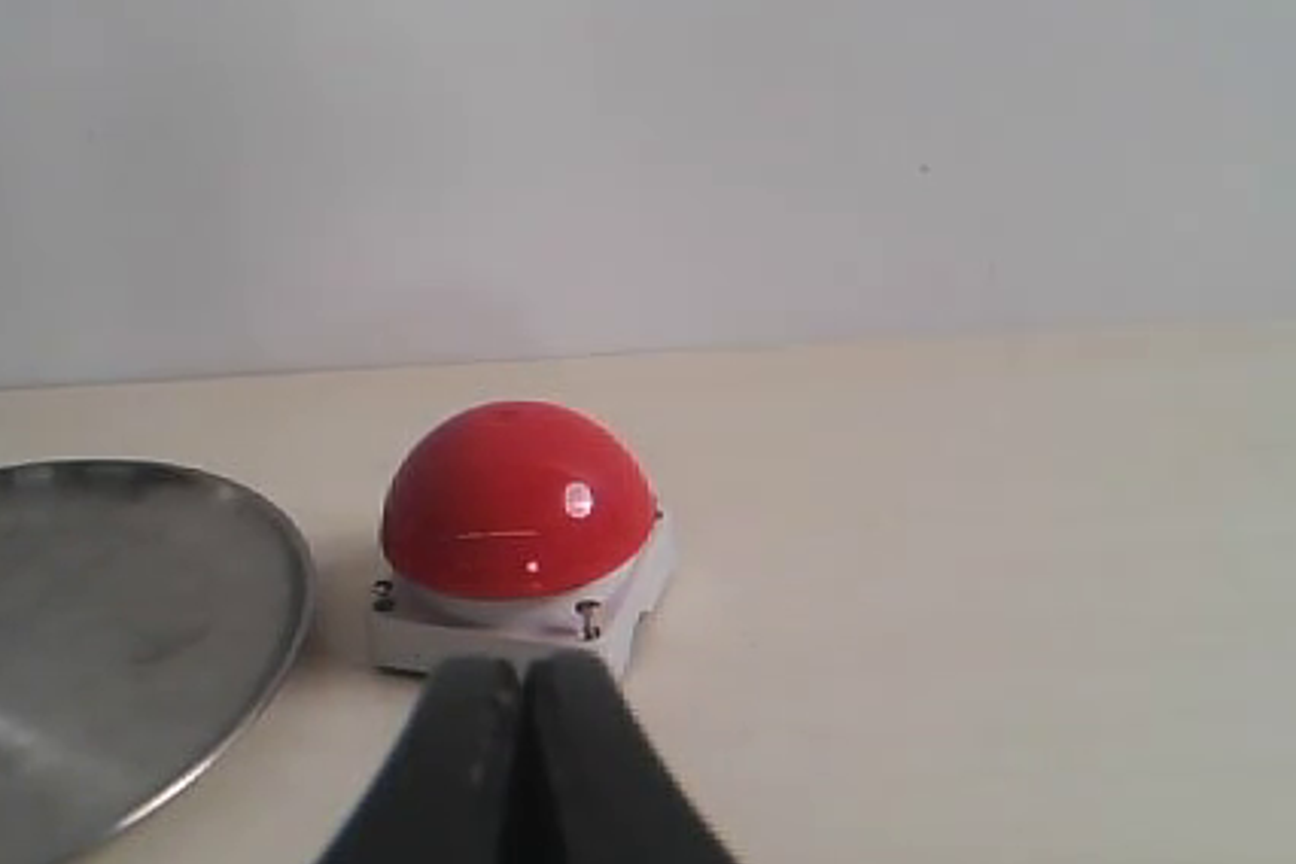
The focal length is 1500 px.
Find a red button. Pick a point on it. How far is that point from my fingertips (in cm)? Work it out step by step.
Where the fingertips would meet: at (507, 745), depth ≈ 12.0 cm
Red button: at (521, 500), depth ≈ 46.5 cm
Ahead = object depth - fingertip depth = 46.5 - 12.0 = 34.5 cm
Right of the fingertips ≈ 0.3 cm
Down from the fingertips ≈ 1.6 cm
Distance = sqrt(ahead^2 + right^2 + down^2) = sqrt(34.5^2 + 0.3^2 + 1.6^2) = 34.5 cm
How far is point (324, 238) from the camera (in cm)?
69.9
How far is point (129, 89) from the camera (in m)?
0.68
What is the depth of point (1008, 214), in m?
0.66
